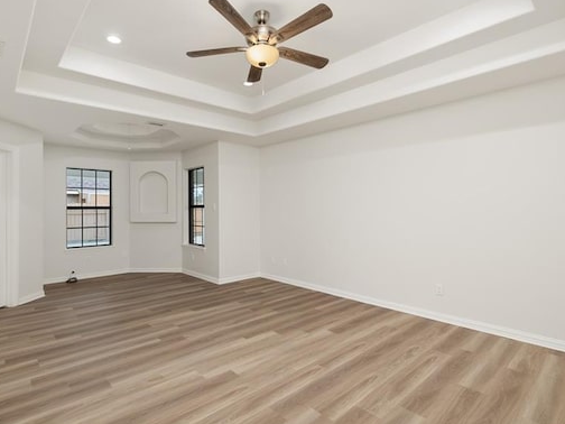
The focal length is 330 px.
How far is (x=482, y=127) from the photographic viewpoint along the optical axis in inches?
144

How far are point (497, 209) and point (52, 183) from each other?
6.67 m

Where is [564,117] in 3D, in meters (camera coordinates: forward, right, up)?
(3.20, 2.56, 0.86)

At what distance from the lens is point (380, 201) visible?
4.54 meters

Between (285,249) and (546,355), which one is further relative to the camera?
(285,249)

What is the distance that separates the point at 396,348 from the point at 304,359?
0.90 metres

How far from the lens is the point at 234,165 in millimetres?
5936

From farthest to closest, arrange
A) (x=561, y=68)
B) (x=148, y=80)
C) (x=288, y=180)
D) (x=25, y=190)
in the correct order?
1. (x=288, y=180)
2. (x=25, y=190)
3. (x=148, y=80)
4. (x=561, y=68)

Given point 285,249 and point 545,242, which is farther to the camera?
point 285,249

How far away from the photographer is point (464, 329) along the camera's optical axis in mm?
3709

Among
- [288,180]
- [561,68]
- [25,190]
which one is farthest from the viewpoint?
[288,180]

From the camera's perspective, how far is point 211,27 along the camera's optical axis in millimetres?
2958

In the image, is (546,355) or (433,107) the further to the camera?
(433,107)

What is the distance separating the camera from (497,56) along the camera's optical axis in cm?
302

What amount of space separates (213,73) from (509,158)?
3.33 metres

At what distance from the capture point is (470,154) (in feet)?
12.3

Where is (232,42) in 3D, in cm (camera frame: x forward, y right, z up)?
(325, -50, 168)

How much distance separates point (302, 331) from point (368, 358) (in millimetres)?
810

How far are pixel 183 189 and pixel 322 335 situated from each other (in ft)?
14.6

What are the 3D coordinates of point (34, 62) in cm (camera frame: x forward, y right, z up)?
(301, -236, 142)

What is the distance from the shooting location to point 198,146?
6170 mm

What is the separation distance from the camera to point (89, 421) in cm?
199

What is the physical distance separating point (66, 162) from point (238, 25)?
5102 millimetres
